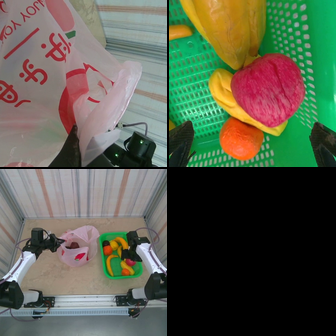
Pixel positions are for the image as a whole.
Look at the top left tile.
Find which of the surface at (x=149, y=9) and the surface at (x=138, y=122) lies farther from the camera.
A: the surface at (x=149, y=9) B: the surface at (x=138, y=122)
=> B
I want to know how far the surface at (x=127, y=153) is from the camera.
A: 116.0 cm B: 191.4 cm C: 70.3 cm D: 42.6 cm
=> D
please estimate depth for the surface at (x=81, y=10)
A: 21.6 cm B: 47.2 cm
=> B
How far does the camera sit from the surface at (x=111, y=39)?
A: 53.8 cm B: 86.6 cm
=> B
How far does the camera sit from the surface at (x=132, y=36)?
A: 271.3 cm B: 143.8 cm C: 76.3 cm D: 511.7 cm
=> C
